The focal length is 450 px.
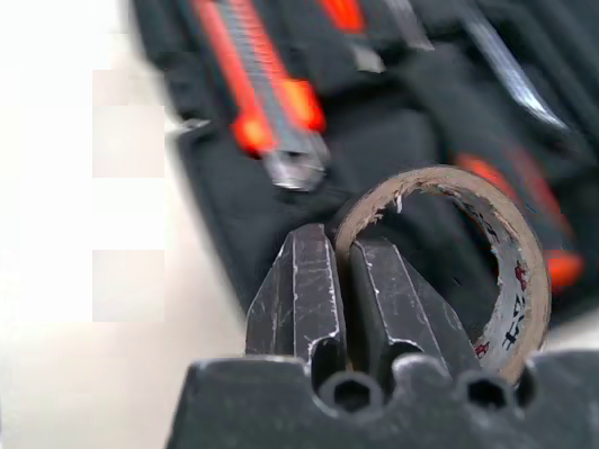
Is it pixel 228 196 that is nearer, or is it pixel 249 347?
pixel 249 347

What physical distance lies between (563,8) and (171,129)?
15.5 centimetres

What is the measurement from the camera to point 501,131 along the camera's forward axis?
0.493ft

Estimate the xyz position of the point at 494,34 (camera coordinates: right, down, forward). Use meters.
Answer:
(0.073, -0.071, 0.167)

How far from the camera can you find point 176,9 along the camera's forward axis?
0.19m

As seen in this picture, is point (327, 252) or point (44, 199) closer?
point (327, 252)

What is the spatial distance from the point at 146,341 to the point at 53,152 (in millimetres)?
95

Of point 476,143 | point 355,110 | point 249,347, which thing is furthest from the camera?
point 355,110

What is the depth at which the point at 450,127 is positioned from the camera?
0.500ft

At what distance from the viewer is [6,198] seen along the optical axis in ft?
0.63

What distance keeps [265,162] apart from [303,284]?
9.3 cm

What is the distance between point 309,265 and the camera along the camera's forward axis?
7.7cm

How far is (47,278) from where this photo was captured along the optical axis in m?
0.18

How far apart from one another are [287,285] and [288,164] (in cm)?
9.0

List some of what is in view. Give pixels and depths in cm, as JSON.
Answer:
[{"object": "tape roll", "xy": [477, 265], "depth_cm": 12.8}]

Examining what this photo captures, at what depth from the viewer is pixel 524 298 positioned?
0.09m

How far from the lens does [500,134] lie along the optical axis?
15.0cm

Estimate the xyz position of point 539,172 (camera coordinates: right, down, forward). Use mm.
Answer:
(82, -18, 151)
